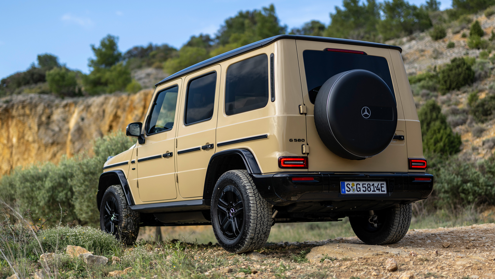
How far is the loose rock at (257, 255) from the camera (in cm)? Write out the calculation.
Endpoints: (246, 254), (266, 257)
True size ≈ 19.7 cm
Size in pixels = √((266 − 246)² + (257 − 254)²) = 20 px
Focal length ≈ 400 px
Distance from the camera = focal length × true size ÷ size in pixels = 400 × 19.7 ÷ 20 = 394.0 cm
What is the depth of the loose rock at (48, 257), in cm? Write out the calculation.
Endpoints: (39, 257), (54, 256)
True size ≈ 14.1 cm
Size in pixels = √((54 − 39)² + (257 − 256)²) = 15 px
Distance from the camera = focal length × true size ÷ size in pixels = 400 × 14.1 ÷ 15 = 376.0 cm
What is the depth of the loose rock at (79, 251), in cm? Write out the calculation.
Endpoints: (65, 250), (92, 253)
True size ≈ 27.9 cm
Size in pixels = √((92 − 65)² + (253 − 250)²) = 27 px
Distance from the camera = focal length × true size ÷ size in pixels = 400 × 27.9 ÷ 27 = 413.3 cm
